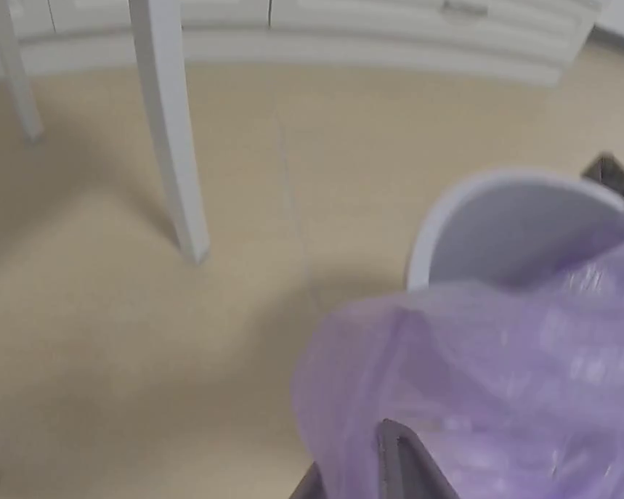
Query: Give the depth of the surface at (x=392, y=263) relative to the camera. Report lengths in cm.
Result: 46.0 cm from the camera.
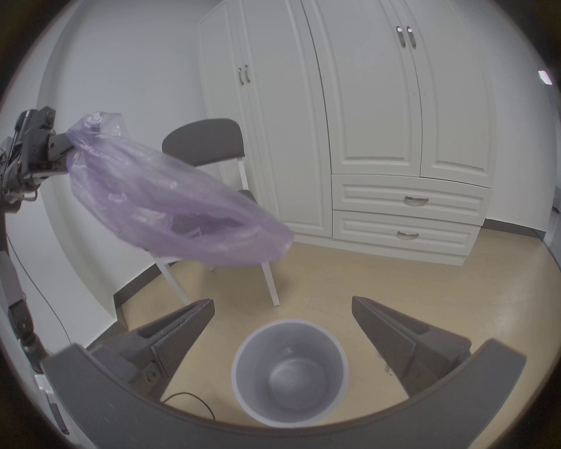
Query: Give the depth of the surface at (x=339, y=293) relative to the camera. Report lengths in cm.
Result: 61.4 cm from the camera.
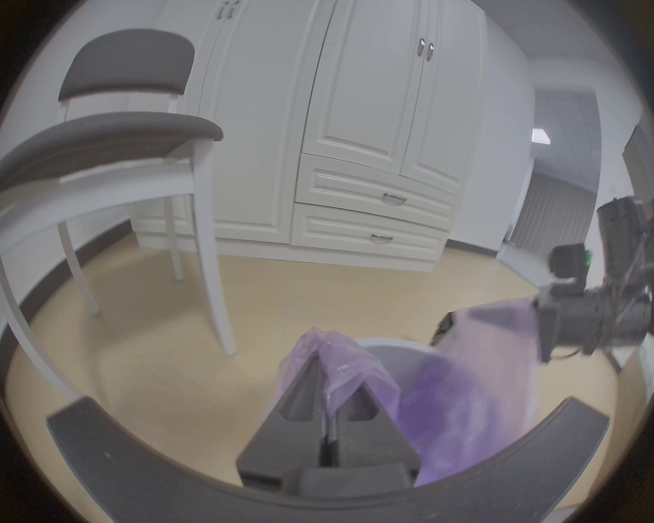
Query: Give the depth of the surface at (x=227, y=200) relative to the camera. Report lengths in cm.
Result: 60.4 cm from the camera.
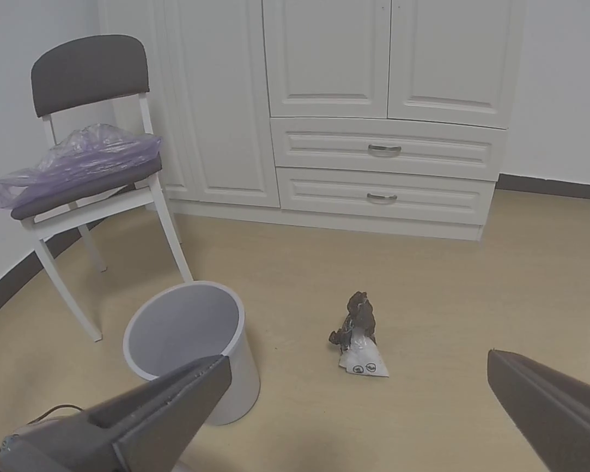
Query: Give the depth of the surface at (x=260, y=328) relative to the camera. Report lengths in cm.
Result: 76.7 cm from the camera.
